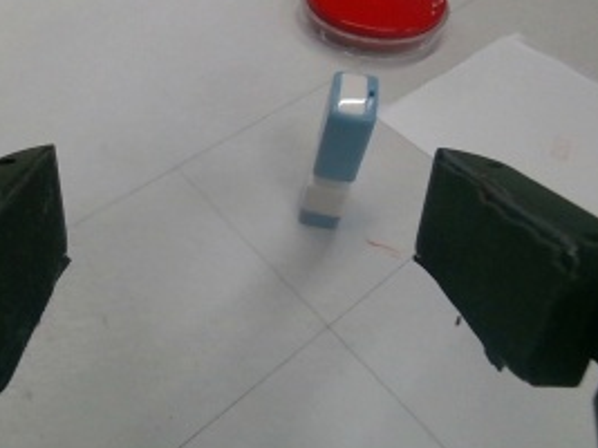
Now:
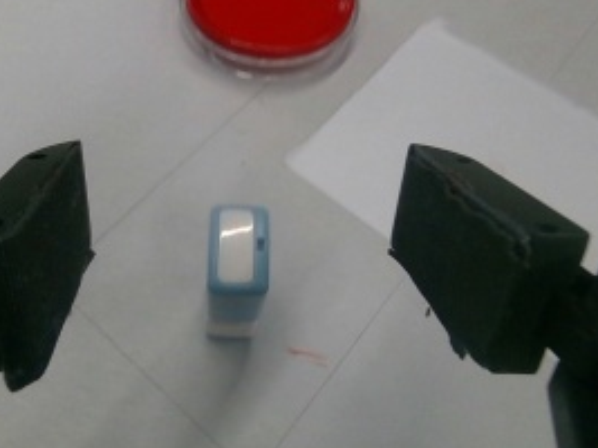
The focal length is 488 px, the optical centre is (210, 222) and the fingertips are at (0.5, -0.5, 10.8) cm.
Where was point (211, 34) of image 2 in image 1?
[324, 17]
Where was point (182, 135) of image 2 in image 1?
[291, 85]
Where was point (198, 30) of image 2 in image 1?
[313, 13]
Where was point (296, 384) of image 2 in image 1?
[372, 266]
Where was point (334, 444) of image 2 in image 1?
[402, 315]
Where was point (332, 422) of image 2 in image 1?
[402, 298]
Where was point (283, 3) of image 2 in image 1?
[385, 2]
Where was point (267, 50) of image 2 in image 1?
[369, 32]
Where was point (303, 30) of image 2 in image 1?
[400, 21]
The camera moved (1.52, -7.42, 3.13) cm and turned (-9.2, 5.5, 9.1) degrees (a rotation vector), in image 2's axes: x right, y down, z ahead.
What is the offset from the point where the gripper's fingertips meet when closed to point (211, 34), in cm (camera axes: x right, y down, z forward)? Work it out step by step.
Same point in image 1: (324, 17)
Lens distortion: small
With the camera's turn undone = (324, 17) rotated by (9.2, -5.5, -9.1) degrees = (241, -92)
Parallax in y = -92 - 34 = -126 px
Pixels from centre = -92 - 222 = -314 px
Depth = (focal length · move down - pixels from centre · move ahead) / parallax = (488 · (-7.42) - (-314) · 3.13) / (-126) = (-3620.96 - (-982.82)) / (-126) = -2638.14 / (-126) = 20.9 cm
Right of the camera = (x - centre x) · depth / focal length = (211 - 210) · 20.9 / 488 = 0.0 cm
Down from the camera = (y - centre y) · depth / focal length = (34 - 222) · 20.9 / 488 = -8.1 cm
Offset = (right, down, depth) - fingertips = (0.0, -8.1, 20.9) - (0.5, -0.5, 10.8) = (-0.5, -7.6, 10.1) cm
Between the fingers? no
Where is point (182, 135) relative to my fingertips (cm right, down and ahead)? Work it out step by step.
Same point in image 1: (291, 85)
Lens distortion: small
With the camera's turn undone = (291, 85) rotated by (9.2, -5.5, -9.1) degrees = (217, -10)
Parallax in y = -10 - 135 = -145 px
Pixels from centre = -10 - 222 = -232 px
Depth = (focal length · move down - pixels from centre · move ahead) / parallax = (488 · (-7.42) - (-232) · 3.13) / (-145) = (-3620.96 - (-726.16)) / (-145) = -2894.8 / (-145) = 20.0 cm
Right of the camera = (x - centre x) · depth / focal length = (182 - 210) · 20.0 / 488 = -1.1 cm
Down from the camera = (y - centre y) · depth / focal length = (135 - 222) · 20.0 / 488 = -3.6 cm
Offset = (right, down, depth) - fingertips = (-1.1, -3.6, 20.0) - (0.5, -0.5, 10.8) = (-1.6, -3.1, 9.2) cm
Between the fingers? no
